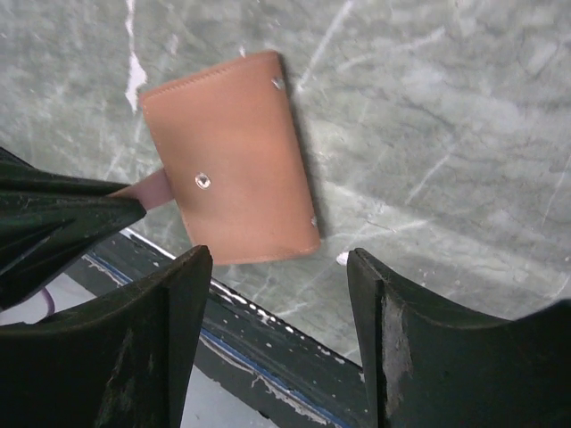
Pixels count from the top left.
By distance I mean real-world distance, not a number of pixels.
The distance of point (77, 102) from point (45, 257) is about 15.0 centimetres.
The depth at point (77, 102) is 26.8 centimetres.
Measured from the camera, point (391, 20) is 14.3 centimetres away.
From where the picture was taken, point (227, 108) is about 17.4 centimetres away.
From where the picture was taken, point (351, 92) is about 16.2 centimetres away.
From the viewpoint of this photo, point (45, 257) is 17.3 centimetres away.
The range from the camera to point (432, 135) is 15.3 centimetres.
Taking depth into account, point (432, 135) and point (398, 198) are 3.4 centimetres apart.
